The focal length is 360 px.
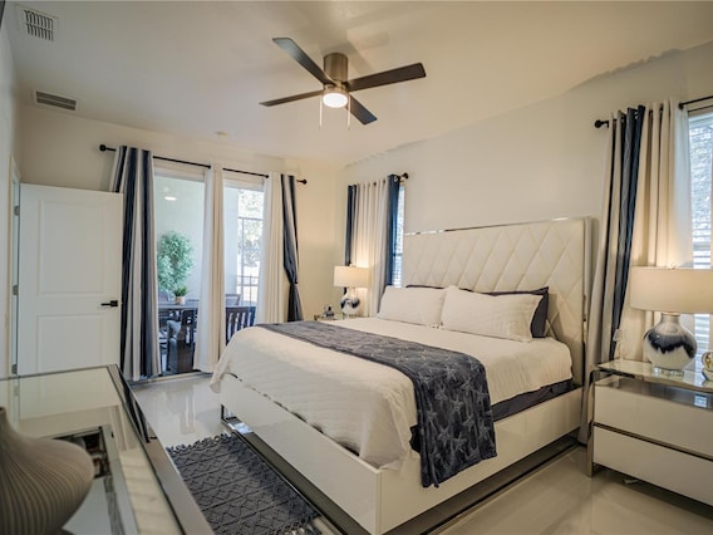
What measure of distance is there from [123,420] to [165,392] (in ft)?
10.0

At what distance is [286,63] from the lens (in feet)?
8.77

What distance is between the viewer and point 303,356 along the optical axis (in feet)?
7.52

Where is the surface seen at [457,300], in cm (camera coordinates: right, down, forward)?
(91, 30, 333)

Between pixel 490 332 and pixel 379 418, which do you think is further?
pixel 490 332

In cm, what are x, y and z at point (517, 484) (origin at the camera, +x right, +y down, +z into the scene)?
(101, 136, 232)

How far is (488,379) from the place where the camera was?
2.17 meters

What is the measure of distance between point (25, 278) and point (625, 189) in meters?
5.09

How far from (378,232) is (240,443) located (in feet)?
9.67

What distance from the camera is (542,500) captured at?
216cm

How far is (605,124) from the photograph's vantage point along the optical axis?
2.87 metres

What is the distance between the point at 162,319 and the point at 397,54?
4.99m

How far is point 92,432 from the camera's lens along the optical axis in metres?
1.05

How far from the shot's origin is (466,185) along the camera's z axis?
388 centimetres

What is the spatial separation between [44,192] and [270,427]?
315cm

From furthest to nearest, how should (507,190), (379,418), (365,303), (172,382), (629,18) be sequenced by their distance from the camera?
(365,303), (172,382), (507,190), (629,18), (379,418)

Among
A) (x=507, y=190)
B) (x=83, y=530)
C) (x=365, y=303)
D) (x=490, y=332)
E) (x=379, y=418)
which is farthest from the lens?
(x=365, y=303)

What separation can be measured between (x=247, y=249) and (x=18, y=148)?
4350 mm

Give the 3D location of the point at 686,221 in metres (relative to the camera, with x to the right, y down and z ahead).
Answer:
(2.21, -0.31, 2.50)

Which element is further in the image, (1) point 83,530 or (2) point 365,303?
(2) point 365,303

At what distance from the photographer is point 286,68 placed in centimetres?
275

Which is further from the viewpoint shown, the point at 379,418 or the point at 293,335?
the point at 293,335

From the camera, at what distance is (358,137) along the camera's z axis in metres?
4.25
